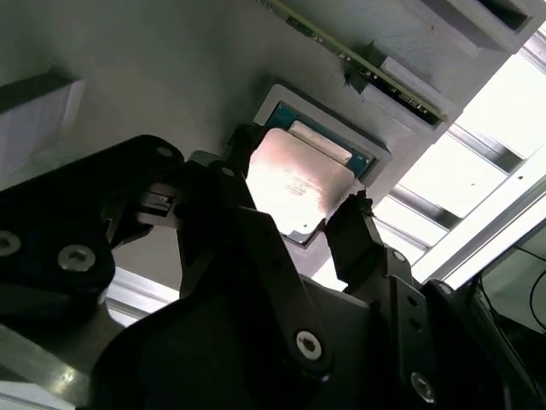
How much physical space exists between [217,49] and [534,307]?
5.035 ft

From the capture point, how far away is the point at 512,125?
5.97 inches

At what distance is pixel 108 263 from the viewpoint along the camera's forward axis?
0.067 m

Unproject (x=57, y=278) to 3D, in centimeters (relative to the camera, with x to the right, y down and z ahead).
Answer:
(-3.8, 1.3, 6.0)

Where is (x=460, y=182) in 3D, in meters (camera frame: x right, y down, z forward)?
(0.094, -0.011, 0.168)

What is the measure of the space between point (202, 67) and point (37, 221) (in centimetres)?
9.1

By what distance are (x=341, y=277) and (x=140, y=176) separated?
3.25 inches

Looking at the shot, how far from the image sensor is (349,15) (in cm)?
12.4

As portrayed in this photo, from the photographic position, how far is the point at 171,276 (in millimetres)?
197

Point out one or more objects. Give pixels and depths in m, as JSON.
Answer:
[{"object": "cpu", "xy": [294, 181], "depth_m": 0.144}]

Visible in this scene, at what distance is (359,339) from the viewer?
7.8 cm

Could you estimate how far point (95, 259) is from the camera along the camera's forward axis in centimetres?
6.6

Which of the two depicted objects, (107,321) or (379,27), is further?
(379,27)

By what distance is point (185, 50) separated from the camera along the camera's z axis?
0.432 feet

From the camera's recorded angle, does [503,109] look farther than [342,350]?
Yes

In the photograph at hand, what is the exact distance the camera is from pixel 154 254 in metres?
0.188

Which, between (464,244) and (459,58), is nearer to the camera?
(459,58)

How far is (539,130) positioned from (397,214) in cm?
7.3
